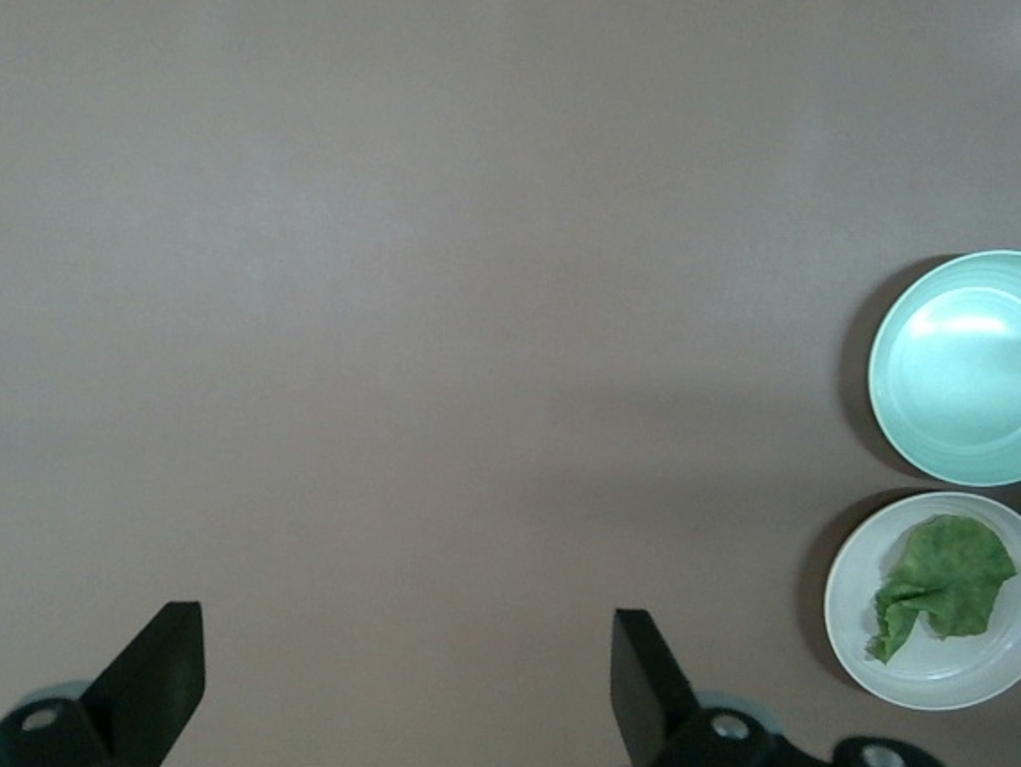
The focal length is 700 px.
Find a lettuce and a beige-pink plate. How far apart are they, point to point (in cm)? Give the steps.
Lettuce: at (941, 579), depth ≈ 60.9 cm
Beige-pink plate: at (856, 633), depth ≈ 61.9 cm
Gap across the image ≈ 8.6 cm
Depth gap = 61.9 − 60.9 = 1.0 cm
Distance = √(gap across the image² + depth gap²) = √(8.6² + 1.0²) = 8.7 cm
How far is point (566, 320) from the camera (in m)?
0.61
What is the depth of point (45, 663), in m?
0.66
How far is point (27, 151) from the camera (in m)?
0.61
